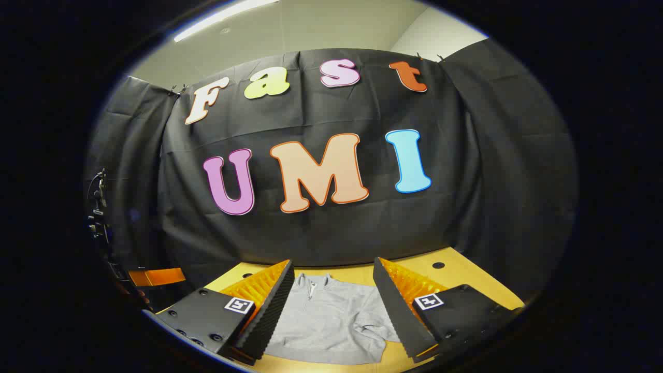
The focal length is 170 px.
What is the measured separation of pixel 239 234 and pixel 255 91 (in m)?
0.810

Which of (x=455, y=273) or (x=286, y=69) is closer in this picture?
(x=455, y=273)

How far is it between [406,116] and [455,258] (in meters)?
0.783

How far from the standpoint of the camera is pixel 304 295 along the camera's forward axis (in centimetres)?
46.8

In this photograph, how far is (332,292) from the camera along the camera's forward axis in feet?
1.555

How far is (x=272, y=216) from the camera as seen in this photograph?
2.161ft

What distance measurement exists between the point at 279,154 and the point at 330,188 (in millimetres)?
258

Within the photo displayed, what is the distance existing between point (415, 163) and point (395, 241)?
0.387m

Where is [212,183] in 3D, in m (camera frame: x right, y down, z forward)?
(-0.547, -0.044, 0.625)

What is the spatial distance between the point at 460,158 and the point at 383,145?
1.401ft

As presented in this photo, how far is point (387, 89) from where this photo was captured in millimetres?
665

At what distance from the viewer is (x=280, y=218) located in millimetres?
660

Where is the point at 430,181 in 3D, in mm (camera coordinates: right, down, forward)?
(436, -50, 643)

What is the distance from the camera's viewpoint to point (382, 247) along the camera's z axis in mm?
648

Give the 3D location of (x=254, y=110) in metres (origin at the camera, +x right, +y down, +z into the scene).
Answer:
(-0.363, -0.436, 0.638)

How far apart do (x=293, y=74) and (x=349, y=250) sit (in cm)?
100.1

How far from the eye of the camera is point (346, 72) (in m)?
0.666

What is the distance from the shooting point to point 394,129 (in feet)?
2.181

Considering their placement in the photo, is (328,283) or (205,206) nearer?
(328,283)

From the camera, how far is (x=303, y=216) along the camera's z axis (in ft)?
2.162
